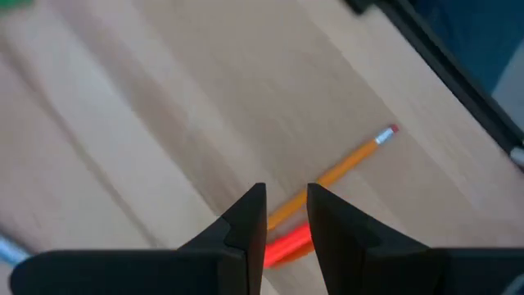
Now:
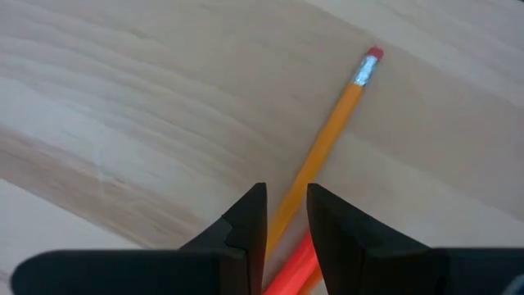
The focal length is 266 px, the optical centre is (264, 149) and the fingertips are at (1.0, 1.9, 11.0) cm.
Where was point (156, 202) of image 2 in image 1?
[217, 160]
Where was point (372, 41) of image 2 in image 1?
[394, 121]
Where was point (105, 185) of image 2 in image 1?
[188, 132]
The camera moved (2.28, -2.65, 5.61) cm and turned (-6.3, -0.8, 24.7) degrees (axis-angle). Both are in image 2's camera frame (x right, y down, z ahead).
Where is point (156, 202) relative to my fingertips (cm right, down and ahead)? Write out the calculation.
Same point in image 1: (217, 160)
Lens distortion: small
With the camera's turn undone = (217, 160) rotated by (6.3, 0.8, -24.7) degrees = (223, 149)
Parallax in x = 223 - 156 = 67 px
Pixels from centre = 223 - 264 = -41 px
Depth = (focal length * move right - pixels from centre * move ahead) / parallax = (266 * 2.28 - (-41) * 5.61) / 67 = (606.48 - (-230.01)) / 67 = 836.49 / 67 = 12.5 cm
Right of the camera = (x - centre x) * depth / focal length = (156 - 264) * 12.5 / 266 = -5.1 cm
Down from the camera = (y - centre y) * depth / focal length = (202 - 149) * 12.5 / 266 = 2.5 cm
From the fingertips = (right, down, depth) - fingertips = (-5.1, 2.5, 12.5) - (1.0, 1.9, 11.0) = (-6.1, 0.6, 1.5) cm
Is that point where the fingertips would close? no
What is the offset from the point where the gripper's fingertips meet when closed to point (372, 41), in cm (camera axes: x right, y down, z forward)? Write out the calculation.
Same point in image 1: (394, 121)
Lens distortion: small
With the camera's turn undone = (394, 121) rotated by (6.3, 0.8, -24.7) degrees = (372, 37)
Parallax in y = 37 - 41 = -4 px, too small to triangulate
Depth ~ 12.3 cm
Right of the camera = (x - centre x) * depth / focal length = (372 - 264) * 12.3 / 266 = 5.0 cm
Down from the camera = (y - centre y) * depth / focal length = (41 - 149) * 12.3 / 266 = -5.0 cm
From the fingertips = (right, down, depth) - fingertips = (5.0, -5.0, 12.3) - (1.0, 1.9, 11.0) = (4.0, -6.9, 1.3) cm
Is that point where the fingertips would close? no
